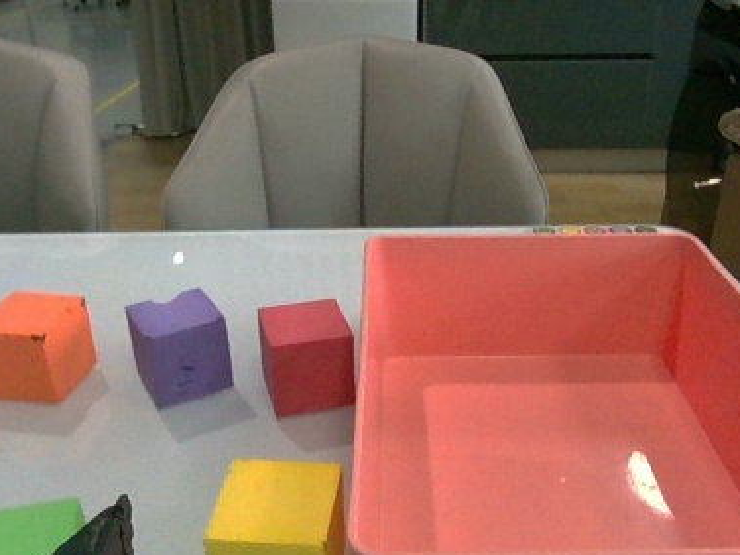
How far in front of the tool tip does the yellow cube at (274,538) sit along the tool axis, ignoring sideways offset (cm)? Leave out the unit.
20.1
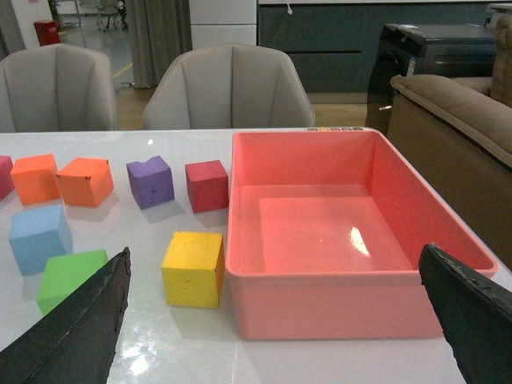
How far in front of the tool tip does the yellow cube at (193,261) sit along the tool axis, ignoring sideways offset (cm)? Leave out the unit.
20.8
